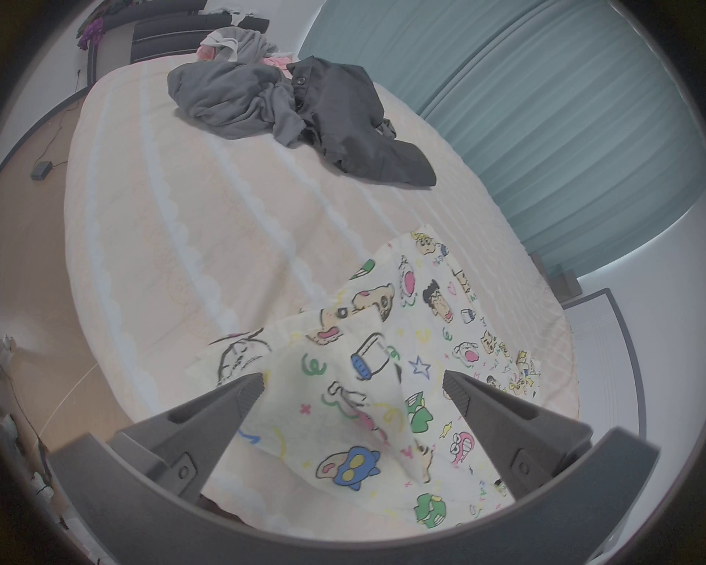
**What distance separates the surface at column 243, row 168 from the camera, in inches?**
Looks like 7.0in.

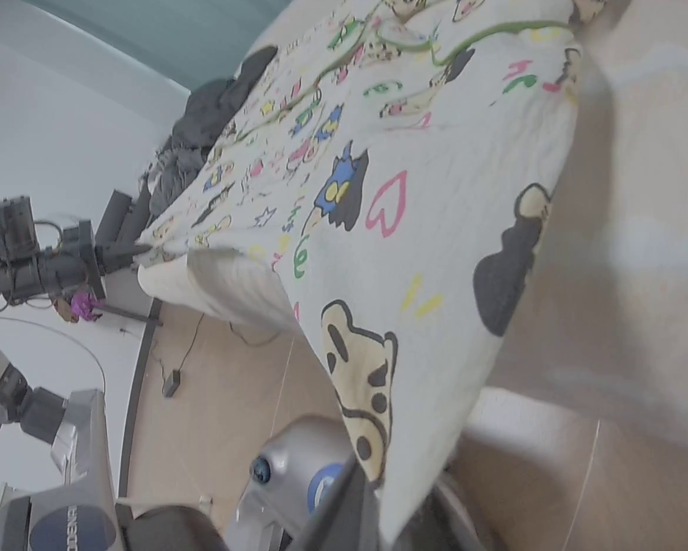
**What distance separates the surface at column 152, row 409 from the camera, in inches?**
Looks like 74.4in.

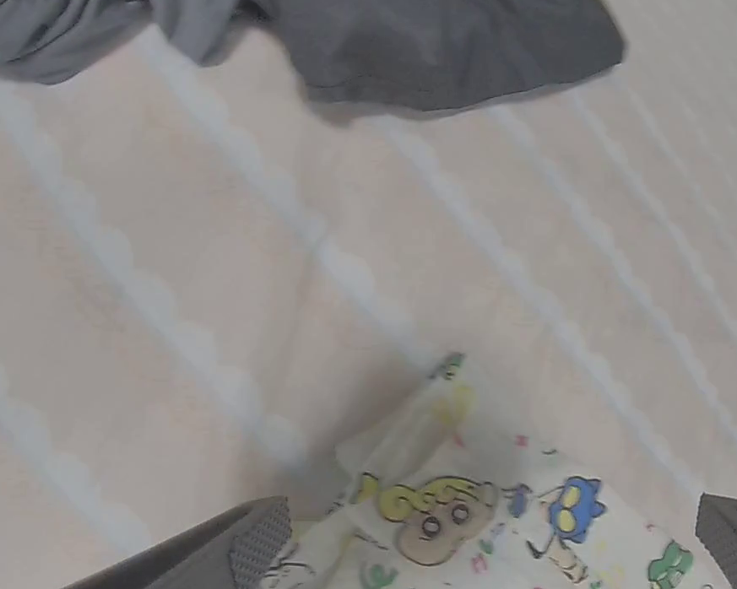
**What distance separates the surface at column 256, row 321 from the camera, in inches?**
Looks like 7.9in.

